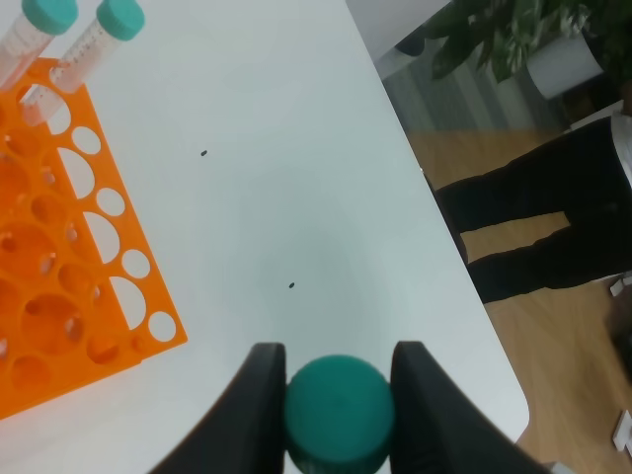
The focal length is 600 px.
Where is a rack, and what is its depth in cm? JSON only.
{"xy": [69, 238], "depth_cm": 30.8}
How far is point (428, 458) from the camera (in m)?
0.089
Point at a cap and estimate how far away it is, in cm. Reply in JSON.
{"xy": [338, 420], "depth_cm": 10.6}
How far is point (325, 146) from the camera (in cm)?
59.7
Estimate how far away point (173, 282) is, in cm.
40.1
